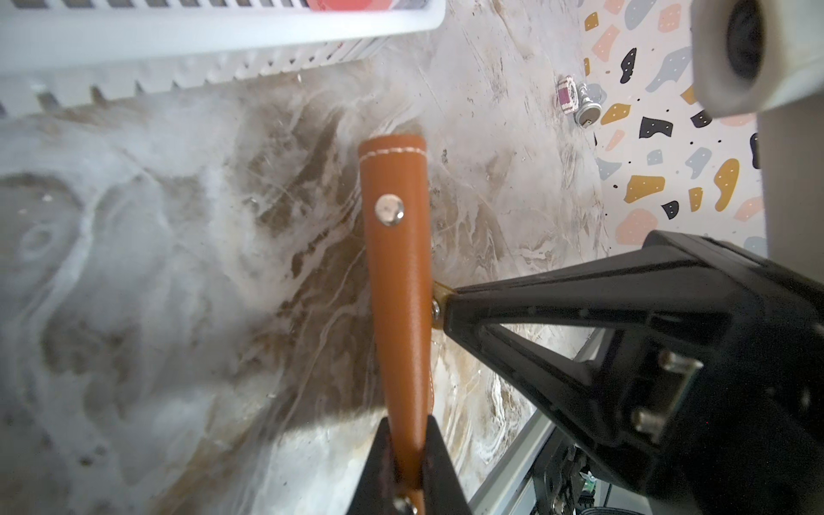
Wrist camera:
How much should the end effector move right or left, up or down, and forward or back to get to the white basket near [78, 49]? Answer in inches. Round it. Number only. Count right and down and forward as positive.
-2, -4, +0
